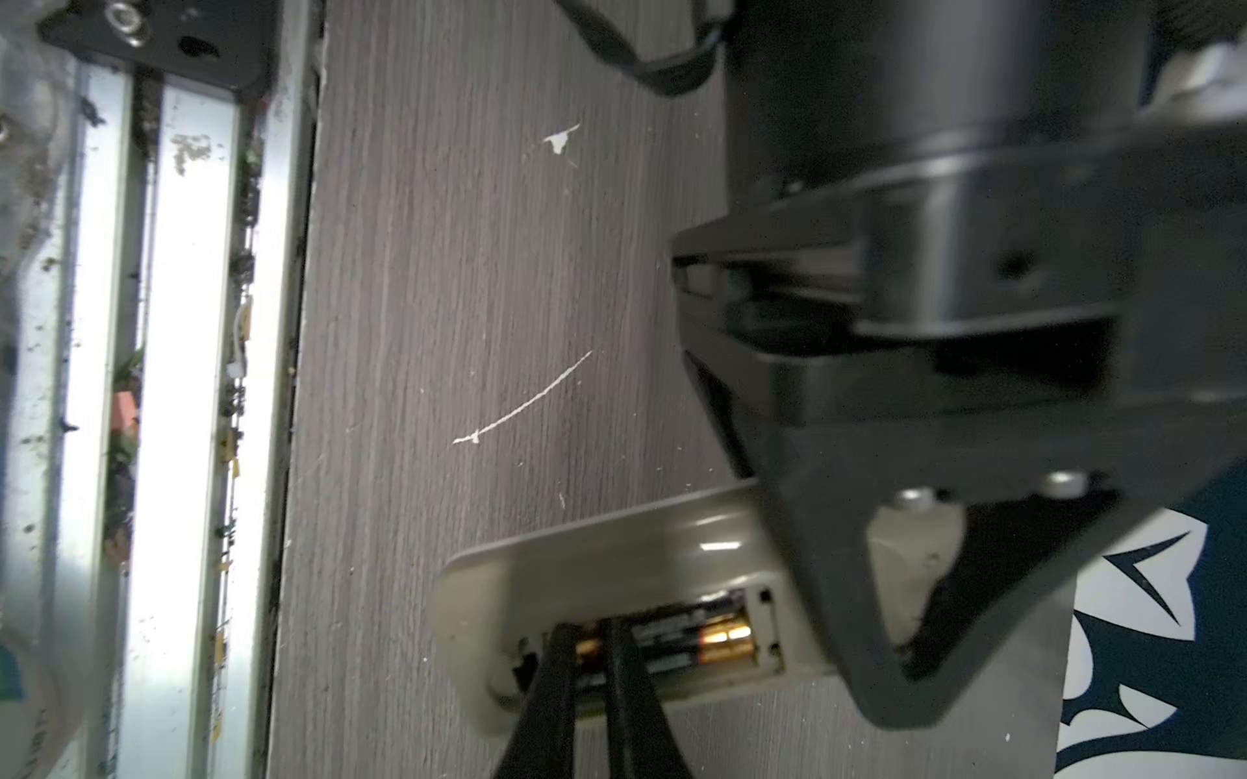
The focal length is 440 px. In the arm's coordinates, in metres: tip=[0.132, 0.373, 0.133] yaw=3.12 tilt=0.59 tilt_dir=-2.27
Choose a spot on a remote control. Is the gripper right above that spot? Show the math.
Remote control: pixel (607, 559)
Going straight down, the gripper lands at: (589, 642)
Offset right in the picture ≈ 0.003 m
Offset up in the picture ≈ 0.017 m
Picture right, in the arm's axes = (cos(yaw), sin(yaw)) = (cos(3.12), sin(3.12)) = (-1.000, 0.022)
Picture up, in the arm's axes = (-sin(yaw), cos(yaw)) = (-0.022, -1.000)
Move = offset right * picture right + offset up * picture up = 0.003 * (-1.000, 0.022) + 0.017 * (-0.022, -1.000) = (-0.003, -0.017) m
New position = tip + move = (0.132, 0.373) + (-0.003, -0.017) = (0.129, 0.356) m
Distance to move = sqrt((-0.003)^2 + (-0.017)^2) = 0.017 m
Lined up (within 0.02 m)? 0.017 < 0.02, so yes
